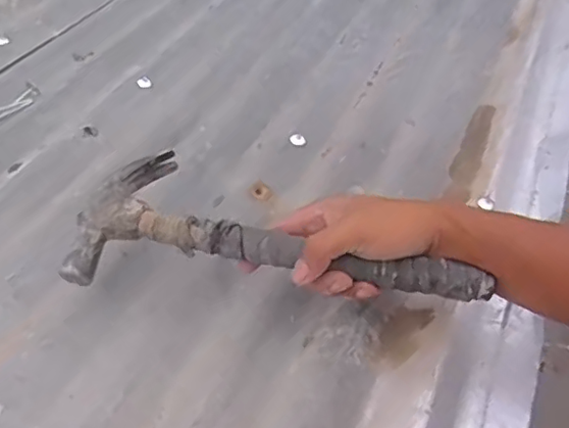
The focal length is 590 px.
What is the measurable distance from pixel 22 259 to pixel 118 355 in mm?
135

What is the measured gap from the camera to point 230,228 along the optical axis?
47.2 cm

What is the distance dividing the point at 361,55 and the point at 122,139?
34.1 cm

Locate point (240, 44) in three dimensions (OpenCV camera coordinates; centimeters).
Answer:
(-6.0, -23.0, 80.0)

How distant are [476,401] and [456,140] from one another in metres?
0.327

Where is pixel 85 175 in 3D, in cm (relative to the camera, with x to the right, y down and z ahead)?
(-20.6, -4.0, 61.7)

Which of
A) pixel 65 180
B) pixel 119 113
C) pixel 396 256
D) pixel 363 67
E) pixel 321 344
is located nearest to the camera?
pixel 396 256

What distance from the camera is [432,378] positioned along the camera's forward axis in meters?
0.475

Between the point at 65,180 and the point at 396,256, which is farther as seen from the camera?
the point at 65,180

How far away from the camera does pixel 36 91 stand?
711mm

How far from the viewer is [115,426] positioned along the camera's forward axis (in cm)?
45.4

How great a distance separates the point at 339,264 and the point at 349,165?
0.212 metres

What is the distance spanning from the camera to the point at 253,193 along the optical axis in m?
0.608

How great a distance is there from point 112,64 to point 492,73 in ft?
1.635

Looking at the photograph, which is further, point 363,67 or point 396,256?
point 363,67

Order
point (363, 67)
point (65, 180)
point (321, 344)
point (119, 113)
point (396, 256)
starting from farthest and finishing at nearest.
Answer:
point (363, 67), point (119, 113), point (65, 180), point (321, 344), point (396, 256)

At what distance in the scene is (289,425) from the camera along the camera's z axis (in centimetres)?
44.7

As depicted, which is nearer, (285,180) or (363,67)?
(285,180)

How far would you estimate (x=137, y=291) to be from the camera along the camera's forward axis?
528 mm

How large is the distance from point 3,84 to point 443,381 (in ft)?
1.944

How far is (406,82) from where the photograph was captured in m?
0.755

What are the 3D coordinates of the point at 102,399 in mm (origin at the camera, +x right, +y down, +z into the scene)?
(-142, 145, 470)

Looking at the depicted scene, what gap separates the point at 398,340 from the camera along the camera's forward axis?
0.502 metres
